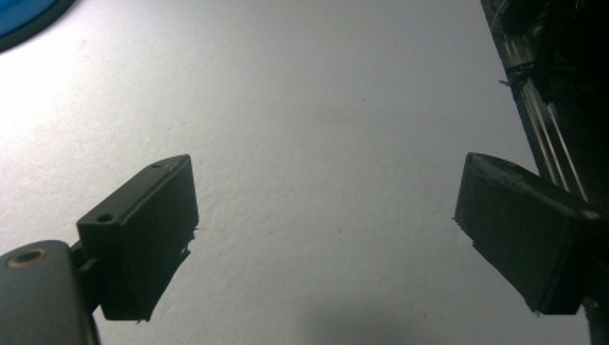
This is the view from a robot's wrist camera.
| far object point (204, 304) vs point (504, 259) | Point (204, 304). |
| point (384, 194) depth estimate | 0.136m. |
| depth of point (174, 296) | 0.115m. |
